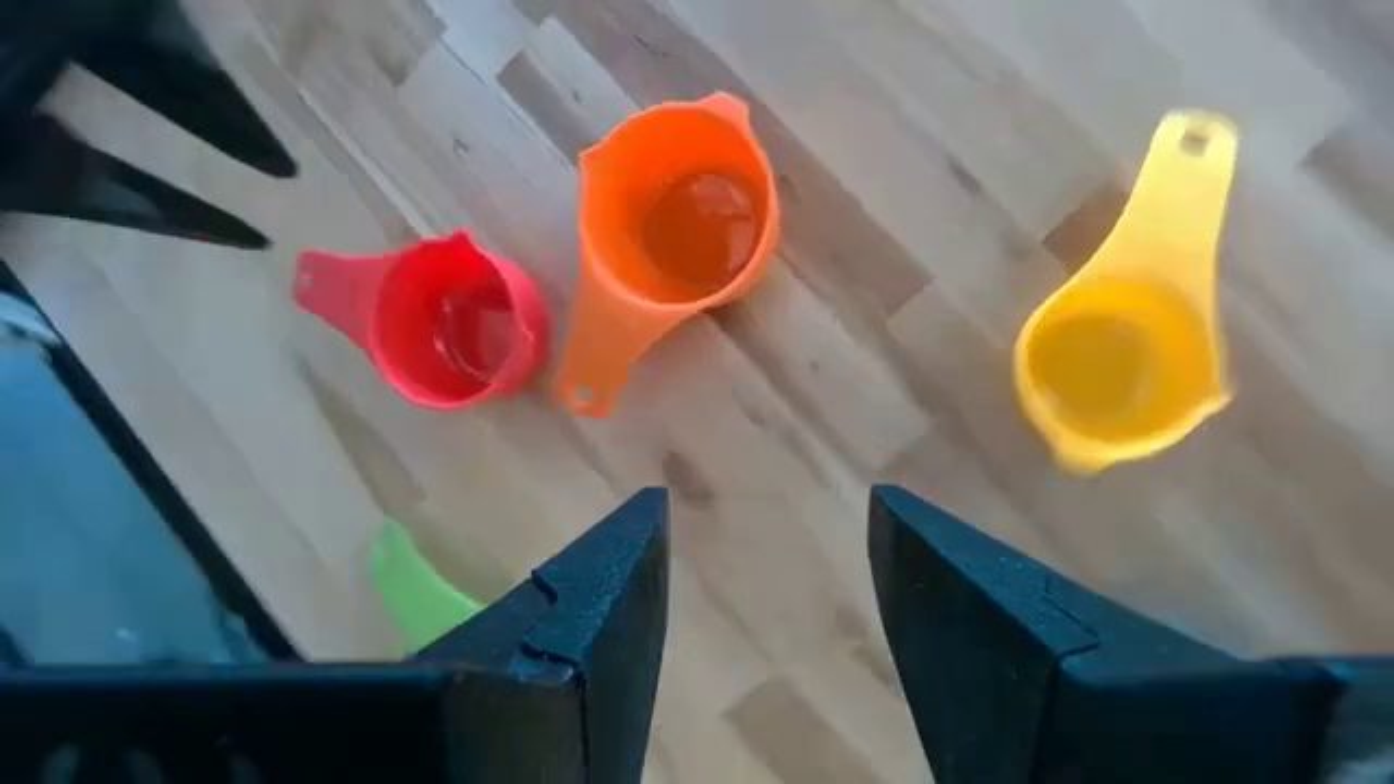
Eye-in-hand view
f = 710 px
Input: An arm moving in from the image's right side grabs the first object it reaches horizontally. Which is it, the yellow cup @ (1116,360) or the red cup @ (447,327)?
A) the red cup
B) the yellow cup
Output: B) the yellow cup
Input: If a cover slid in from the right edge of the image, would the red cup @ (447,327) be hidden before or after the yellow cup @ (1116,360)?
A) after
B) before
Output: A) after
